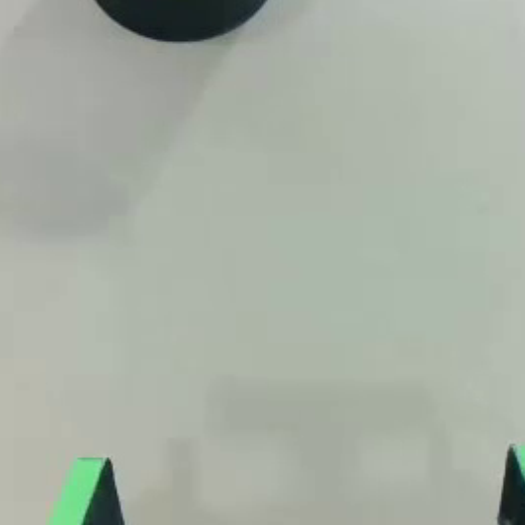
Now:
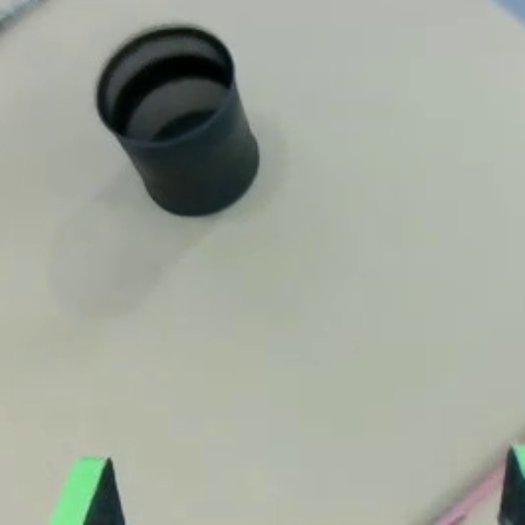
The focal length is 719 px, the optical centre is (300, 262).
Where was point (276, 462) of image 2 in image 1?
[425, 403]
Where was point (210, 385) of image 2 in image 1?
[296, 307]
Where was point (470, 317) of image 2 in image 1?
out of view
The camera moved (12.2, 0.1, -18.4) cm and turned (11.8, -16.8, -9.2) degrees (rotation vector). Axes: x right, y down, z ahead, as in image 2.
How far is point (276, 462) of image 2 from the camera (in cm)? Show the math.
Match in image 1: (425, 403)
Lens distortion: small
With the camera's turn undone = (425, 403) rotated by (-11.8, 16.8, 9.2) degrees = (636, 631)
Parallax in x = 636 - 276 = 360 px
Pixels from centre = 636 - 300 = 336 px
Depth = (focal length * move right - pixels from centre * move ahead) / parallax = (719 * 12.2 - 336 * (-18.4)) / 360 = (8771.8 - (-6182.4)) / 360 = 14954.2 / 360 = 41.5 cm
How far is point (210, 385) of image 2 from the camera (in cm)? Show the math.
Match in image 1: (296, 307)
Lens distortion: small
With the camera's turn undone = (296, 307) rotated by (-11.8, 16.8, 9.2) degrees = (496, 482)
Parallax in x = 496 - 210 = 286 px
Pixels from centre = 496 - 300 = 196 px
Depth = (focal length * move right - pixels from centre * move ahead) / parallax = (719 * 12.2 - 196 * (-18.4)) / 286 = (8771.8 - (-3606.4)) / 286 = 12378.2 / 286 = 43.3 cm
